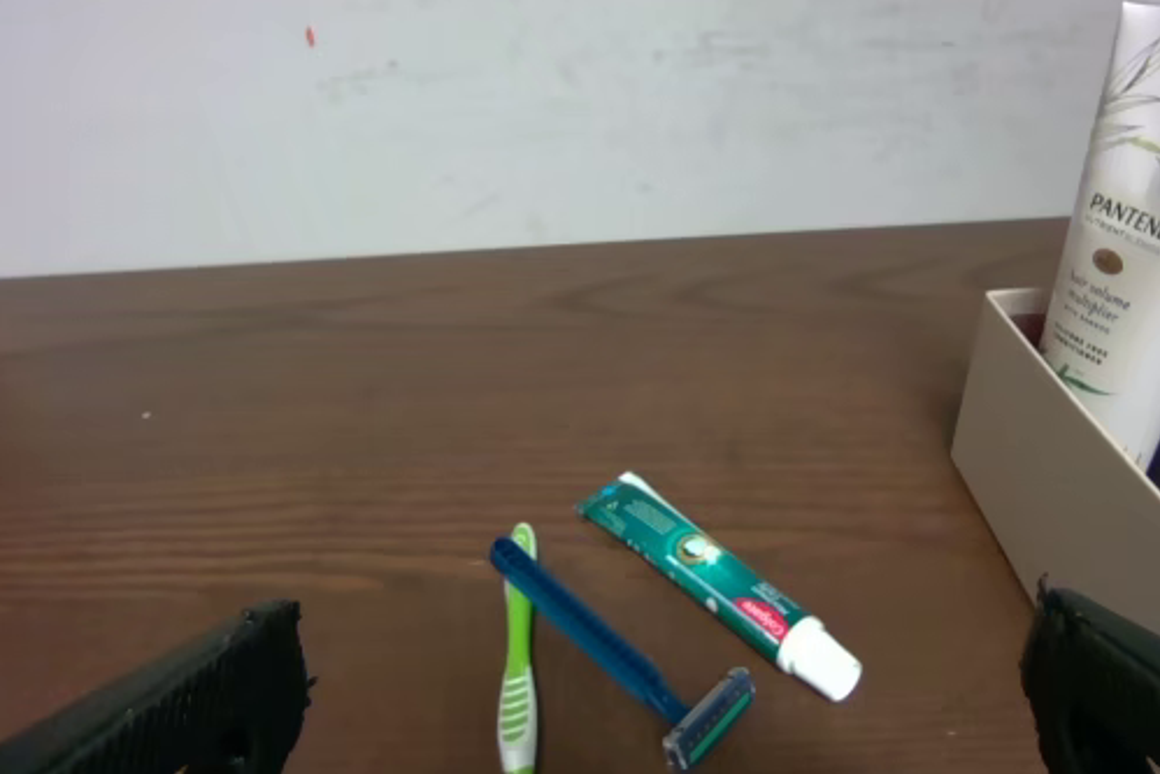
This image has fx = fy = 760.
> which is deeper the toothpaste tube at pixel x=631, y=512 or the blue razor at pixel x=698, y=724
toothpaste tube
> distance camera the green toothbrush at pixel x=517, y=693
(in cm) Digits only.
25.5
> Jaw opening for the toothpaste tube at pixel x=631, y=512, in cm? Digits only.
2.2
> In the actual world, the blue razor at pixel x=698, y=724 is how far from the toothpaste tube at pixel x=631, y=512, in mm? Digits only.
102
